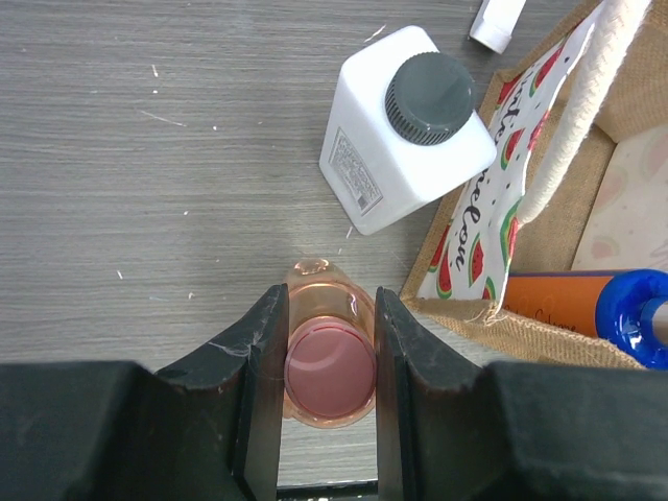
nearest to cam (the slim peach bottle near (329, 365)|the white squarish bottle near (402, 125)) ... The slim peach bottle.
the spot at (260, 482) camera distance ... 94mm.
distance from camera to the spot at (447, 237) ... 311mm.
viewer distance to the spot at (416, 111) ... 162mm.
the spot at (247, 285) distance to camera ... 325mm.
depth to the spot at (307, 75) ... 341mm.
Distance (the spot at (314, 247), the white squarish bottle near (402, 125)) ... 178mm.
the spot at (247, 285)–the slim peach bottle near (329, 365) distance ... 211mm.
